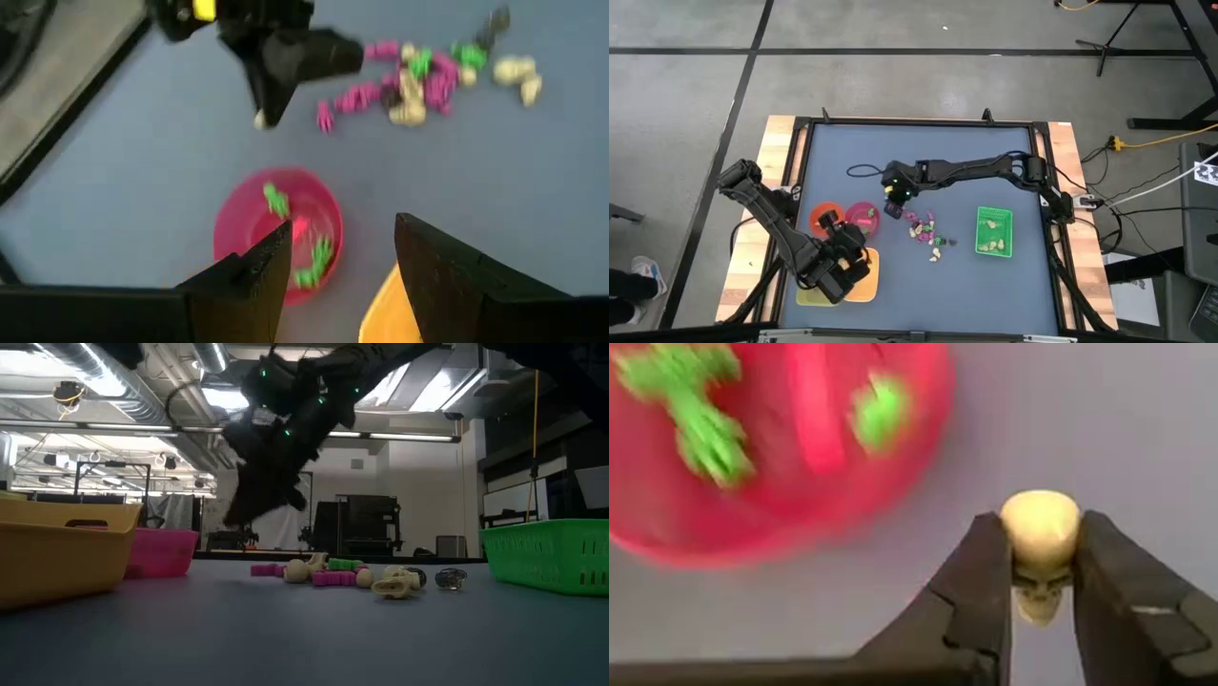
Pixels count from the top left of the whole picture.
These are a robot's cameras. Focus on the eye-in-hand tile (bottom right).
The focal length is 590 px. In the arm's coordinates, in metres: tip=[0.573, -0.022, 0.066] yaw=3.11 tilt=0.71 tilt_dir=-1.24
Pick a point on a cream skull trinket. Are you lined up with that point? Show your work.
Cream skull trinket: pixel (1040, 547)
Spot straight below the gripper: (1041, 550)
Gap right in the image ≈ 0.002 m
Gap up in the image ≈ -0.001 m
Image right, in the arm's axes = (cos(yaw), sin(yaw)) = (cos(3.11), sin(3.11)) = (-1.000, 0.032)
Image up, in the arm's axes = (-sin(yaw), cos(yaw)) = (-0.032, -1.000)
Move = gap right * image right + gap up * image up = 0.002 * (-1.000, 0.032) + (-0.001) * (-0.032, -1.000) = (-0.002, 0.001) m
Target = tip + move = (0.573, -0.022) + (-0.002, 0.001) = (0.571, -0.021) m
Length of the move = sqrt((-0.002)^2 + 0.001^2) = 0.002 m
Lined up (within 0.02 m)? 0.002 < 0.02, so yes
